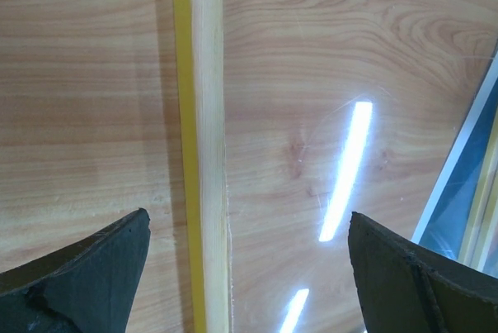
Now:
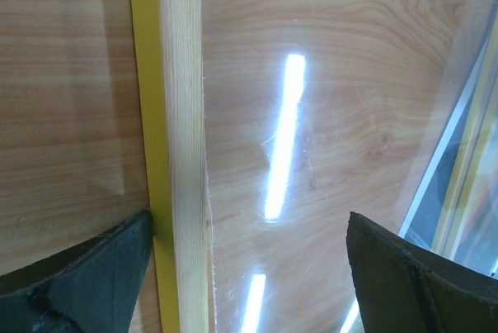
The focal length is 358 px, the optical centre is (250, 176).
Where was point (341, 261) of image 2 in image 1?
[344, 269]
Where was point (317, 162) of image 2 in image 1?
[313, 171]
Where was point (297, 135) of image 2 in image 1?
[292, 146]
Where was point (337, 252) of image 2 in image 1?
[339, 259]
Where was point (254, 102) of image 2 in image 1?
[250, 116]
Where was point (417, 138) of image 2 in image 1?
[421, 155]
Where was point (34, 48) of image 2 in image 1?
[74, 71]
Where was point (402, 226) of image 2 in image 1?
[413, 237]
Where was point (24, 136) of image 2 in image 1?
[63, 135]
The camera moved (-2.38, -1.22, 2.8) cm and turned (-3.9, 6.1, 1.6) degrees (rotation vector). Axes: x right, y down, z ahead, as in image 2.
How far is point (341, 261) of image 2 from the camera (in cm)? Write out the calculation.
Match in image 1: (344, 269)
Lens distortion: small
Corrected for the turn = (344, 269) rotated by (3.9, -6.1, -1.6) degrees = (305, 240)
Disparity in x = 305 - 341 = -36 px
Pixels from centre = 305 - 250 = 55 px
Depth = (focal length * move right - pixels from centre * move ahead) / disparity = (358 * (-2.38) - 55 * 2.8) / (-36) = (-852.04 - 154) / (-36) = -1006.04 / (-36) = 27.9 cm
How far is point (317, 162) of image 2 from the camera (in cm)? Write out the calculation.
Match in image 1: (313, 171)
Lens distortion: small
Corrected for the turn = (313, 171) rotated by (3.9, -6.1, -1.6) degrees = (274, 146)
Disparity in x = 274 - 317 = -43 px
Pixels from centre = 274 - 250 = 24 px
Depth = (focal length * move right - pixels from centre * move ahead) / disparity = (358 * (-2.38) - 24 * 2.8) / (-43) = (-852.04 - 67.2) / (-43) = -919.24 / (-43) = 21.4 cm
